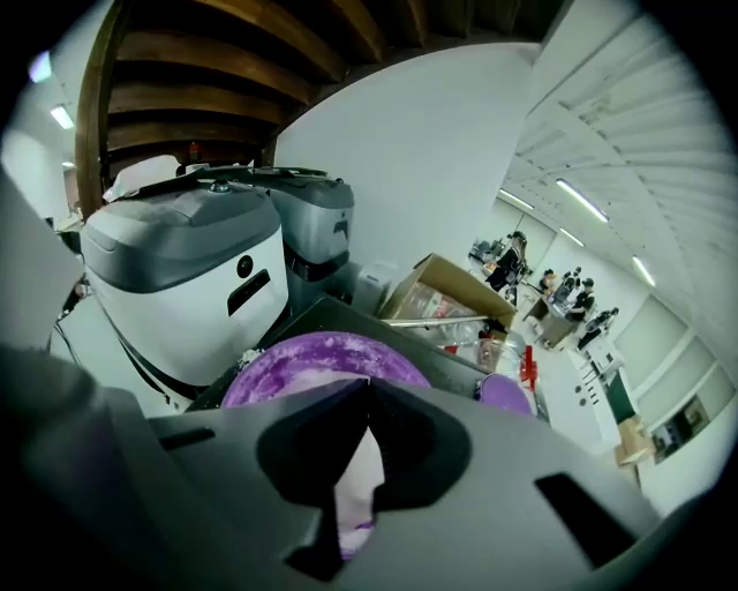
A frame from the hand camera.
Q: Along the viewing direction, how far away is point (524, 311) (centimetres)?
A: 316.7 centimetres
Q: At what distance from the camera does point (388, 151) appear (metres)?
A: 0.930 metres
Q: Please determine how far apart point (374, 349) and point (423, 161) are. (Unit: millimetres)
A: 1189 millimetres
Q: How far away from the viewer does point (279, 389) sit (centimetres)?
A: 14.1 centimetres
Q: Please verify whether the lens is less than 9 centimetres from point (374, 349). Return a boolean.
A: False
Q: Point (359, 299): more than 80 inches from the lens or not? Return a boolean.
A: False
